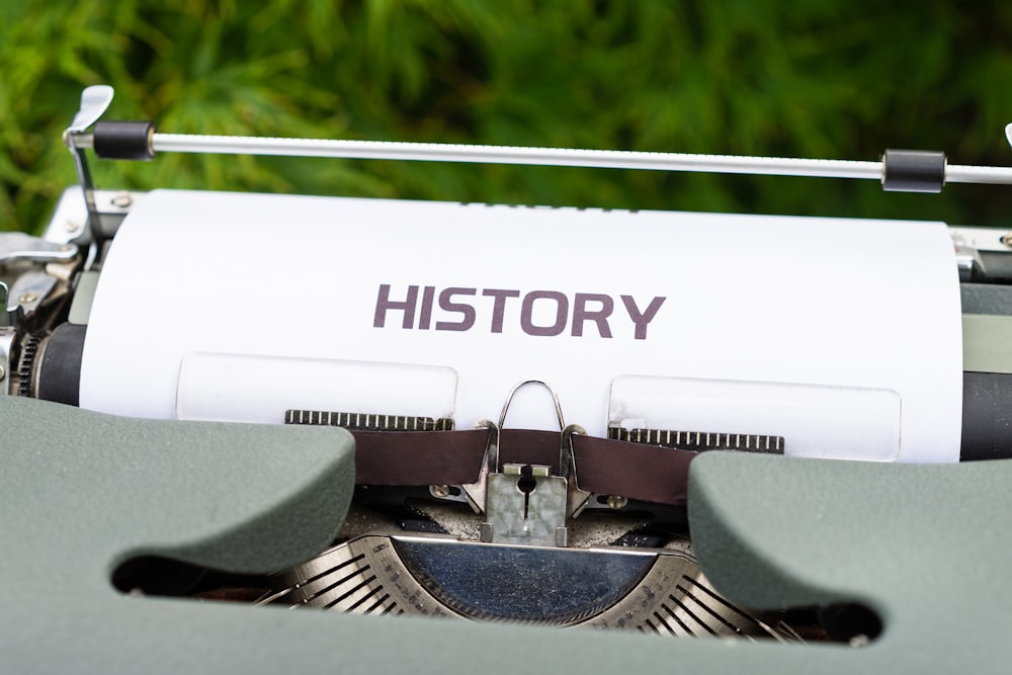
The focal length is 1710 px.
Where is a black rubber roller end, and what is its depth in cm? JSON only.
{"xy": [62, 364], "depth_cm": 41.3}
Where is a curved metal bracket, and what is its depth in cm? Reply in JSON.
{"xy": [71, 135], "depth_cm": 45.2}
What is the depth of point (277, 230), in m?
0.428
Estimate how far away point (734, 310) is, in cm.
40.4
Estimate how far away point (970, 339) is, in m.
0.406
